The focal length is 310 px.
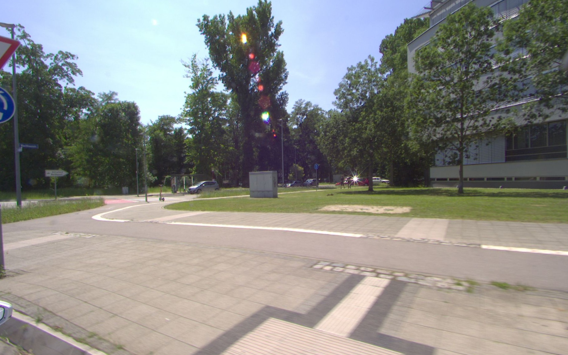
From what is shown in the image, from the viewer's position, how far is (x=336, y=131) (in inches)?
1132

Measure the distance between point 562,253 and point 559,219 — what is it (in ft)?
11.7

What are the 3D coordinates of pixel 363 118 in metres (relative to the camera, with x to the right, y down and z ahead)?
(6.87, -4.84, 26.65)

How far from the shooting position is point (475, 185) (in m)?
28.0

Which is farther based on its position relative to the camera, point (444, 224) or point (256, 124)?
point (256, 124)

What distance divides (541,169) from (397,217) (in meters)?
21.3

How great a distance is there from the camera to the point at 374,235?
6371 mm

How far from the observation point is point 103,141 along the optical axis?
41940 millimetres

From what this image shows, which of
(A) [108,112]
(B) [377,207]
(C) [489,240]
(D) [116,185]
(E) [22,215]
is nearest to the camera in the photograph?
(C) [489,240]

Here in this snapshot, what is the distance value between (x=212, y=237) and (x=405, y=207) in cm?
710

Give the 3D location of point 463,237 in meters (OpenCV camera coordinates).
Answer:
(3.52, 1.14, 6.03)

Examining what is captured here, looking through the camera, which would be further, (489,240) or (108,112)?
(108,112)

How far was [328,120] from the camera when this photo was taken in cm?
2865

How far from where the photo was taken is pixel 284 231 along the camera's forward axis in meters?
7.15

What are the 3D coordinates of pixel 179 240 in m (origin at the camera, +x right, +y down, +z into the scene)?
(-2.22, 1.29, 6.58)

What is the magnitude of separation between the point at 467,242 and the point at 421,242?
0.83 meters

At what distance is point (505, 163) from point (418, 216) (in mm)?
21993

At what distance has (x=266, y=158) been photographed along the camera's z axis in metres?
65.4

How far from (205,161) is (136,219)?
40436 mm

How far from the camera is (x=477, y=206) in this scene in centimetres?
1019

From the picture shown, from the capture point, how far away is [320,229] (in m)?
7.28

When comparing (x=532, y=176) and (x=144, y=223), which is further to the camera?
(x=532, y=176)

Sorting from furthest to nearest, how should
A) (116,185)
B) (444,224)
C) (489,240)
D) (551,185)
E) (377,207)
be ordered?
1. (116,185)
2. (551,185)
3. (377,207)
4. (444,224)
5. (489,240)
